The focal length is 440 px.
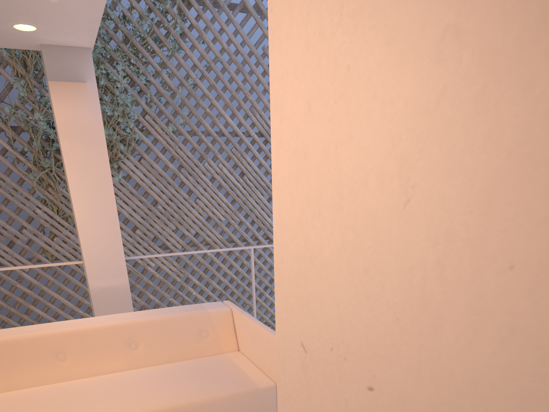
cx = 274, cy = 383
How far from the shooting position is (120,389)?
1295 mm

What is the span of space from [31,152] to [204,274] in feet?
4.51

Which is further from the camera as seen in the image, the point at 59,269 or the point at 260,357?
the point at 59,269

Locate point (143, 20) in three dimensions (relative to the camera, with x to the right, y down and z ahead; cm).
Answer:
(-81, -226, 274)

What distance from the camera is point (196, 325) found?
1.54 meters

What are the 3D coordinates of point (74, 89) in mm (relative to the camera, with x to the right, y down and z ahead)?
(-660, -971, 1457)

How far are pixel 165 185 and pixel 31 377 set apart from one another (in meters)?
2.31

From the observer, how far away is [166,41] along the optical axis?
113 inches

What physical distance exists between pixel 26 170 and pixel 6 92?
0.42m

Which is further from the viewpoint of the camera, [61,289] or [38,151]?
[61,289]

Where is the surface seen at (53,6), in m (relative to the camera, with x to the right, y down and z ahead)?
(-0.55, -0.93, 1.10)

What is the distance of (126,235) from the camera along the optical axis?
3166mm

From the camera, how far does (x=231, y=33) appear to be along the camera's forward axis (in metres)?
3.05

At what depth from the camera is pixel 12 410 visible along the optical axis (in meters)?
1.19

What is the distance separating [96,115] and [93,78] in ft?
0.35

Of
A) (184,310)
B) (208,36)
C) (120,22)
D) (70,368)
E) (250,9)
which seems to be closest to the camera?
(70,368)

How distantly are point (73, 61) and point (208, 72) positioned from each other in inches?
80.8

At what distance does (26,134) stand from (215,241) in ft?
6.46

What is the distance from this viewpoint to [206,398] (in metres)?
1.26

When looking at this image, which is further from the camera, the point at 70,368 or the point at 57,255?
the point at 57,255

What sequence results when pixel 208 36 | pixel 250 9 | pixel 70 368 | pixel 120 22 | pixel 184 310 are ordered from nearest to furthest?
pixel 70 368
pixel 184 310
pixel 120 22
pixel 250 9
pixel 208 36

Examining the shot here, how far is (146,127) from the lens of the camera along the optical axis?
3.00m

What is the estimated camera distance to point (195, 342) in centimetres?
154
